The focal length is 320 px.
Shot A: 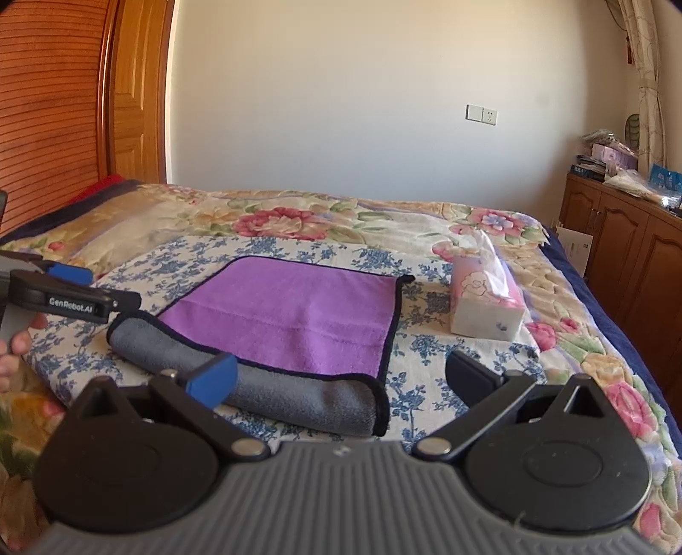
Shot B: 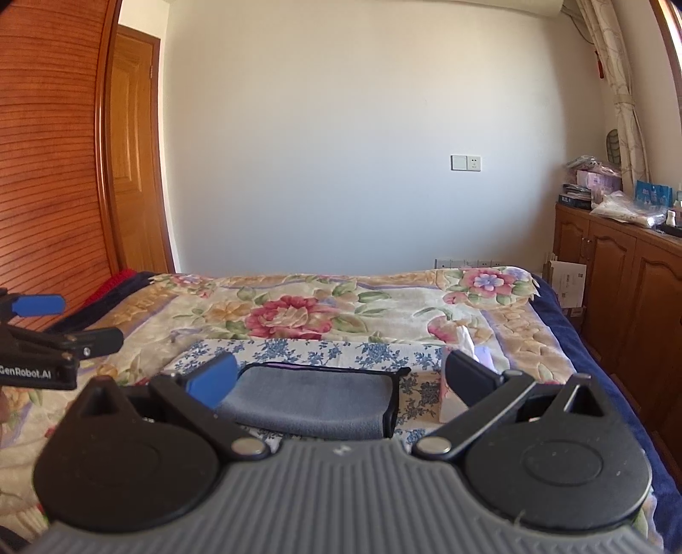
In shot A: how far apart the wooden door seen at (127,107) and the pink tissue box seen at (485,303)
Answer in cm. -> 201.4
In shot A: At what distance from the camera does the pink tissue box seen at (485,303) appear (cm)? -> 35.1
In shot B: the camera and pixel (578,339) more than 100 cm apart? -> no
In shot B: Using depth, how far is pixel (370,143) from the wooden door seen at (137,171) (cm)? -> 146.8
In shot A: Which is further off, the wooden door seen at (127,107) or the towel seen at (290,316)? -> wooden door
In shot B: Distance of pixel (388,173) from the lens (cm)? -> 168.0
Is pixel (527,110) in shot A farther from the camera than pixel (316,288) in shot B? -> yes
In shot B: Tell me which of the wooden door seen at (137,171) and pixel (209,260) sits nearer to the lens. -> wooden door seen at (137,171)
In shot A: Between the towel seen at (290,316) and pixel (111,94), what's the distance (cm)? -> 108.4
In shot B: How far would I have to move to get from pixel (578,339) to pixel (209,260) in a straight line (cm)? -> 209.8
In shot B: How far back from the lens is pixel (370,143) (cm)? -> 164.1
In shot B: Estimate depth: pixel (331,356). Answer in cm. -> 64.9
